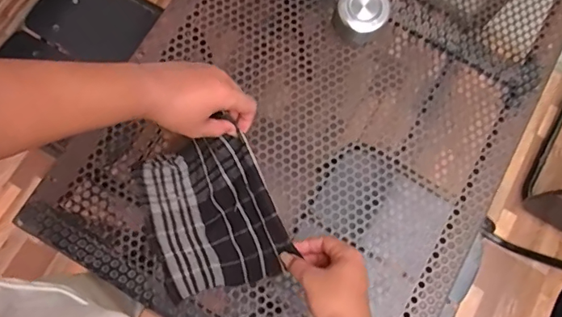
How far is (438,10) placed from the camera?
78.9cm

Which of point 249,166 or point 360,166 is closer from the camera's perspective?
point 249,166

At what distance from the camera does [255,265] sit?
626 millimetres

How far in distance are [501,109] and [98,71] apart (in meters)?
0.61

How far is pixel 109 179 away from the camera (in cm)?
69.3

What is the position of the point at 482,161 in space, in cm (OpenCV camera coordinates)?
(31.1, 0.4, 73.4)

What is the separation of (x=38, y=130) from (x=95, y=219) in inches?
12.26

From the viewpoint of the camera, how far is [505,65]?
772 millimetres

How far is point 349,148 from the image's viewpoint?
0.73m

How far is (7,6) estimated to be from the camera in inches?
54.18

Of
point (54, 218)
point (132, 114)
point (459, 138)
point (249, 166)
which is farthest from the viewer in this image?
point (459, 138)

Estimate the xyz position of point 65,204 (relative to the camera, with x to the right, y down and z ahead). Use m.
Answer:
(-0.309, 0.066, 0.680)

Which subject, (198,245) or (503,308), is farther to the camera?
(503,308)

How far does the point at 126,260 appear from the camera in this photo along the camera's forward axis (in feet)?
2.20

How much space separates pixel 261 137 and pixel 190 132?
21.5 cm

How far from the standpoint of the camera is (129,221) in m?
0.68

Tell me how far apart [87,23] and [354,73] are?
68.5 centimetres

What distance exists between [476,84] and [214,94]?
0.47 meters

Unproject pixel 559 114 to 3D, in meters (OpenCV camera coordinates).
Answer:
(0.893, -0.141, 1.528)

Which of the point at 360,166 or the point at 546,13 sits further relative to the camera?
the point at 546,13

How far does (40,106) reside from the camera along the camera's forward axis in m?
0.39

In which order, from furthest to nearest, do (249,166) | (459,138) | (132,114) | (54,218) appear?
(459,138) > (54,218) > (249,166) > (132,114)

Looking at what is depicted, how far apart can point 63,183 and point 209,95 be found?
1.037 ft
